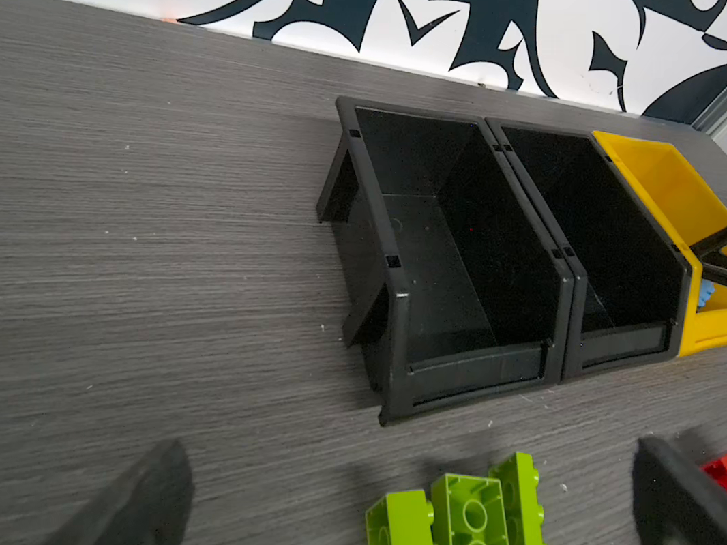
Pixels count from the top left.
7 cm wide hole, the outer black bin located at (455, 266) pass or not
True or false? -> false
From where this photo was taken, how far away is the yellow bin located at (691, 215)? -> 0.433 m
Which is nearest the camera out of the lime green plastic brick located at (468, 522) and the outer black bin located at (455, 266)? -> the lime green plastic brick
